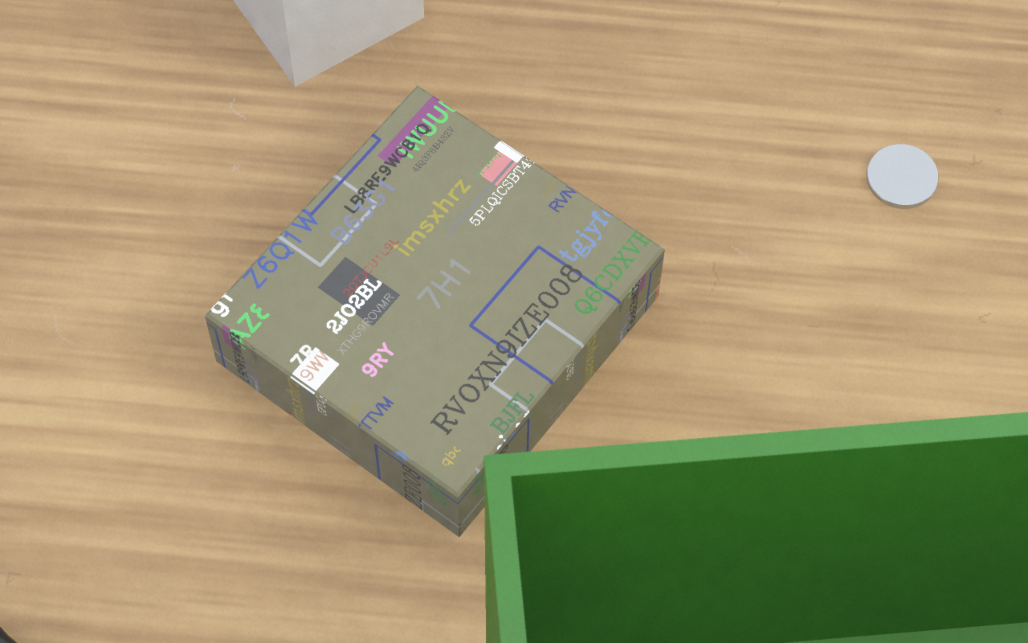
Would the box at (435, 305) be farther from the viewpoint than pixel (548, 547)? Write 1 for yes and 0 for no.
1
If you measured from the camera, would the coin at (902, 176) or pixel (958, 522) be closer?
pixel (958, 522)
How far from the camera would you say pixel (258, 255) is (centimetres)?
59.5
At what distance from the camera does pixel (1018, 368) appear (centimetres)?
58.3
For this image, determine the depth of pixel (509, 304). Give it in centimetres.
55.9
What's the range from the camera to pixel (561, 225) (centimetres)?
56.9
